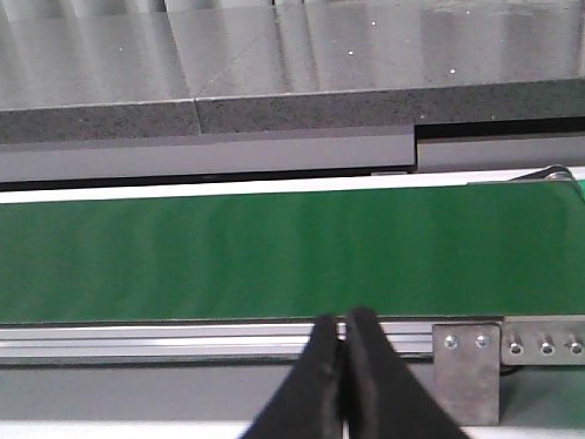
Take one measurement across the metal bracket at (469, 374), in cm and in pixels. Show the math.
Real size ~ 3.0 cm
Edges: (435, 374), (499, 374)
Size in the image = 499 - 435 = 64 px
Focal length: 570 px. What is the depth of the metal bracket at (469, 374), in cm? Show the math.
Distance = focal length * real size / size in the image = 570 * 3.0 / 64 = 26.7 cm
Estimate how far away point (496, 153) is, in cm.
53.1
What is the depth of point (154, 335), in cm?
29.1
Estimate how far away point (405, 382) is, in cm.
8.6
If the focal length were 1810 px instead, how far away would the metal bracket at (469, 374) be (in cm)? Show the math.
Distance = focal length * real size / size in the image = 1810 * 3.0 / 64 = 84.8 cm
